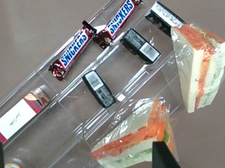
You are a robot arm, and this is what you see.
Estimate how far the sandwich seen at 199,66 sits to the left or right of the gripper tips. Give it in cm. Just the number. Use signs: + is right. +16
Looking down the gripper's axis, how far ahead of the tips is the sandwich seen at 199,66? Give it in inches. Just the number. 8
